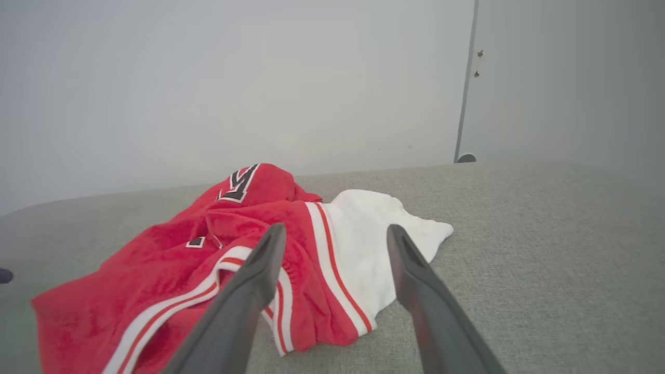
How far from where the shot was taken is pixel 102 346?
137 millimetres

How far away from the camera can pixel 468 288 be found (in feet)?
0.603

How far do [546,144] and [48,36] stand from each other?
39.68 inches

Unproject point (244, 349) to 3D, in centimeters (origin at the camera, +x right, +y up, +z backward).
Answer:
(-2.3, -4.4, -6.8)

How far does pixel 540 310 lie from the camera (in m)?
0.164

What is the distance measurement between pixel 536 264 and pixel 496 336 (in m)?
0.077

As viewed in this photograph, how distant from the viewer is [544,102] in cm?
51.0

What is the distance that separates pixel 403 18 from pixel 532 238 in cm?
38.6

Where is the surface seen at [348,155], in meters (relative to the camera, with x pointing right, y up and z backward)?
(0.036, 0.064, -0.539)

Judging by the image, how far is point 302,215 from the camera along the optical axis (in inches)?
7.49

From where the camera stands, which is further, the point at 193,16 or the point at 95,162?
the point at 95,162

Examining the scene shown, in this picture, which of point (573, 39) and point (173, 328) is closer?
point (173, 328)

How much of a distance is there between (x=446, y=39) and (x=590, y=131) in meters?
0.401

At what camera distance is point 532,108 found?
1.697ft

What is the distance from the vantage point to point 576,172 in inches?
11.98

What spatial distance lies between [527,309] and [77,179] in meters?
0.831

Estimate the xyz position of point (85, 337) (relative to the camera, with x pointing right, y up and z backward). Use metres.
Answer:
(-0.141, -0.087, -0.140)

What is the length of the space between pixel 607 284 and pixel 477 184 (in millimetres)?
144

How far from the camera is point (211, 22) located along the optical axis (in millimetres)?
428

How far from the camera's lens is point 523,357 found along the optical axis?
143mm

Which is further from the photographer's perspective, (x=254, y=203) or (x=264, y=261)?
(x=254, y=203)

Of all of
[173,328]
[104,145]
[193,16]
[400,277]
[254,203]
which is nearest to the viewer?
[400,277]

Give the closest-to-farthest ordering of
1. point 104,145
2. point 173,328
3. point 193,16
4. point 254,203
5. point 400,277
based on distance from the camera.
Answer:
point 400,277 → point 173,328 → point 254,203 → point 193,16 → point 104,145
